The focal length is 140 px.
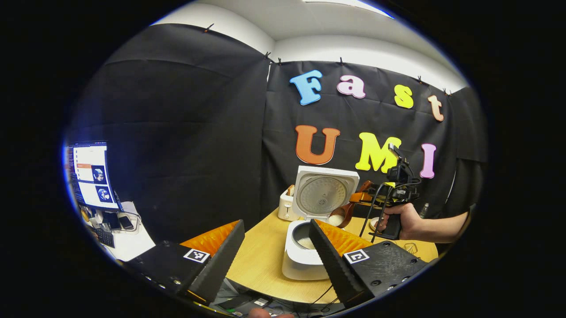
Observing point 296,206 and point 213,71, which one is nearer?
point 296,206

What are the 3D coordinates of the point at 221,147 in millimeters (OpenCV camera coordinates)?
(-354, -91, 759)

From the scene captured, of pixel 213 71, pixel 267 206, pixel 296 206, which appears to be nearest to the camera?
pixel 296 206

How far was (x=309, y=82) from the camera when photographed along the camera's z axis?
916 mm

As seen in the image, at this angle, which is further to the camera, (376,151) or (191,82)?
(376,151)

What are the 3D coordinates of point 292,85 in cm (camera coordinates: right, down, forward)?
(7.7, -67.0, 95.9)

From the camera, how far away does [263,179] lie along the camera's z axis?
3.485 ft

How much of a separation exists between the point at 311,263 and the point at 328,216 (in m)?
0.29

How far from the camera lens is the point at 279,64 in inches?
37.77

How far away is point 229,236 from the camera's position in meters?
0.10

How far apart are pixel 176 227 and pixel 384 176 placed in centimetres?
137.8

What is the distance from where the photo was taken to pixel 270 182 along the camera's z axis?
3.467ft

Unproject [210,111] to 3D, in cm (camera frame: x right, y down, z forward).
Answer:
(-39.3, -30.4, 65.3)

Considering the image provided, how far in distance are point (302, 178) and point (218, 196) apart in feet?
1.93

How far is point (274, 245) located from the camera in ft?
1.59

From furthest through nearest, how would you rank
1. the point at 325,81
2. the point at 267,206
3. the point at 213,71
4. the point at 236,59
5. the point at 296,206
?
the point at 267,206
the point at 325,81
the point at 236,59
the point at 213,71
the point at 296,206

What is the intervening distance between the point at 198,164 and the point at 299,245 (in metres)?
0.64

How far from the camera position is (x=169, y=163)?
52.3 centimetres

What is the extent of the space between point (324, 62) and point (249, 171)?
1.15m

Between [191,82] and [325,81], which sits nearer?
[191,82]

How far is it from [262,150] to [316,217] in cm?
69.1

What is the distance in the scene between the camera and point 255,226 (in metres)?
0.61

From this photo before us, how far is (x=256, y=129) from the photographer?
3.124ft
